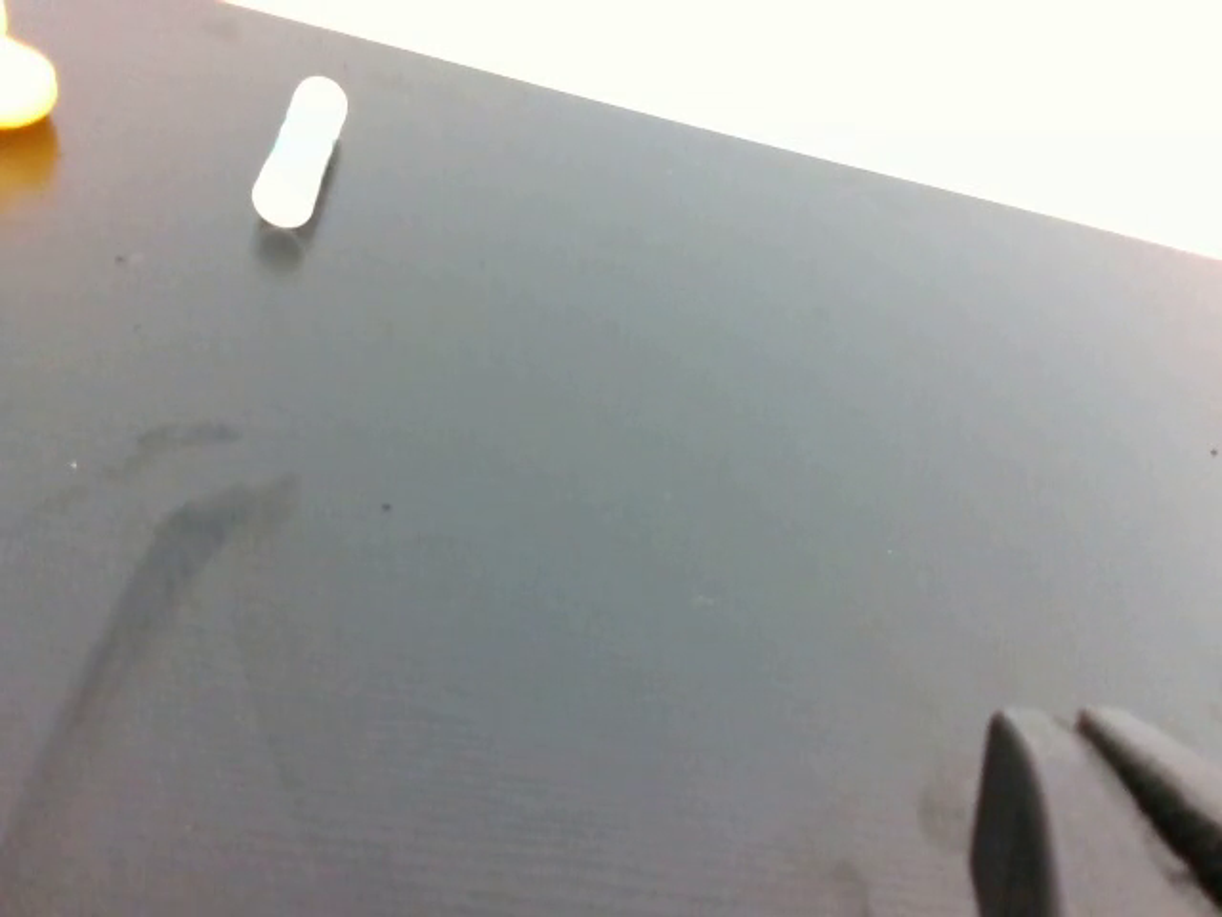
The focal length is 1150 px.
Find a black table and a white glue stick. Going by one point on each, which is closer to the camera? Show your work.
Black table: pixel (611, 499), depth ≈ 35.2 cm
White glue stick: pixel (300, 151), depth ≈ 44.1 cm
Compare the depths: 35.2 < 44.1
Closer to the camera: black table
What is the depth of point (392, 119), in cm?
51.0
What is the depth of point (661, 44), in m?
0.592
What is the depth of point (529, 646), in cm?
29.8
